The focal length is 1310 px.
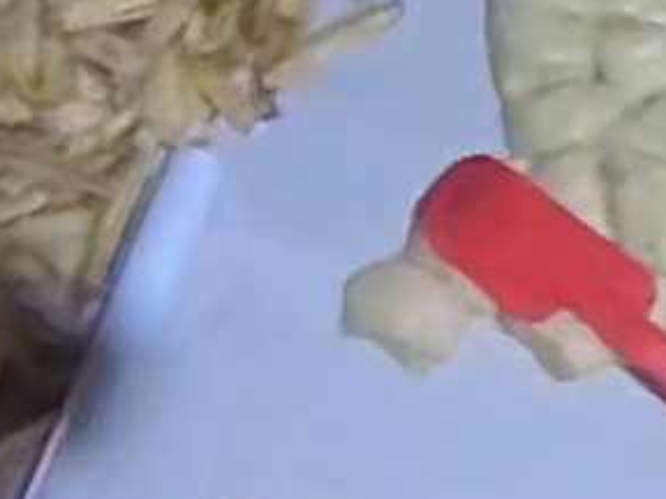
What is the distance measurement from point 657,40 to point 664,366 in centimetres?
14.8

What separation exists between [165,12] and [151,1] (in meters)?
0.010

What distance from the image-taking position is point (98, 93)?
0.544 m

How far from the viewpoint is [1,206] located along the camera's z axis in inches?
20.43

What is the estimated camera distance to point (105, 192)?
1.820 ft

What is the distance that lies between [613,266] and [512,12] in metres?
0.133

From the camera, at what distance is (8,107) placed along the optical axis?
21.05 inches

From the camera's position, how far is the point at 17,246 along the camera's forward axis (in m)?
0.538

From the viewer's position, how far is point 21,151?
0.536m

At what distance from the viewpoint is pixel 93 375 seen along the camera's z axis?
523 millimetres

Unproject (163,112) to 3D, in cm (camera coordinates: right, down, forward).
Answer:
(-7.0, -5.8, 55.7)

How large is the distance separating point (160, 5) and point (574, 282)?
20.4cm

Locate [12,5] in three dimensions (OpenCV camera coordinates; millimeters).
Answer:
(-127, -97, 535)

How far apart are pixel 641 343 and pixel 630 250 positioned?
0.126 ft

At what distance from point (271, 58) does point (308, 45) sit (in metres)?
0.018

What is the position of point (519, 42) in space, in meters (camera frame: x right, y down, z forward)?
(0.081, -0.091, 0.568)

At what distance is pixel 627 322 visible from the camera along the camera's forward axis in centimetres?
50.7

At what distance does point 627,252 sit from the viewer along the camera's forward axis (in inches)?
20.23
